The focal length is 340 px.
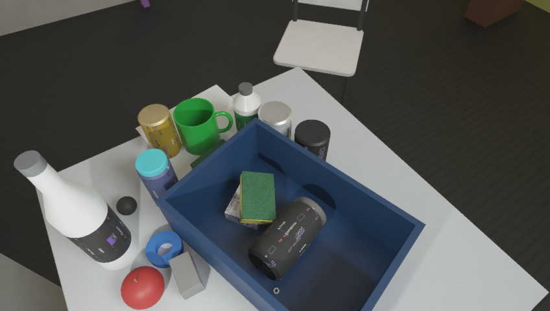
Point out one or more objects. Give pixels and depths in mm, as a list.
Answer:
- bottle (246,105): 740 mm
- ball (126,205): 681 mm
- block (186,275): 593 mm
- mug (196,116): 817 mm

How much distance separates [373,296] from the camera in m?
0.488

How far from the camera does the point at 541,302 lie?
4.838 ft

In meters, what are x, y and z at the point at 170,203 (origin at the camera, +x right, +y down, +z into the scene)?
(-0.188, 0.087, 0.610)

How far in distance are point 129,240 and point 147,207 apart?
107mm

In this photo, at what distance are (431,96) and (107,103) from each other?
85.65 inches

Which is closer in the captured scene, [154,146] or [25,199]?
[154,146]

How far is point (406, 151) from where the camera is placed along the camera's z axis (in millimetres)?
1987

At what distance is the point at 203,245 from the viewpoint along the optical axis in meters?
0.543

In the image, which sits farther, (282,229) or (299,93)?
(299,93)

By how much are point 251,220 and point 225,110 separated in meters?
0.356

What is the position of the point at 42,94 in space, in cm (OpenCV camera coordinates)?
(-159.6, -41.6, 231.6)

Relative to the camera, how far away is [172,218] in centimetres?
58.2

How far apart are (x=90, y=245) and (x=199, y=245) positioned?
17.2cm

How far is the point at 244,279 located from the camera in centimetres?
50.5

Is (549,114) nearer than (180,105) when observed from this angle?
No

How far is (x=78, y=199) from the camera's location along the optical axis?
0.487 metres

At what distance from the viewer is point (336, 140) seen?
82.5 cm
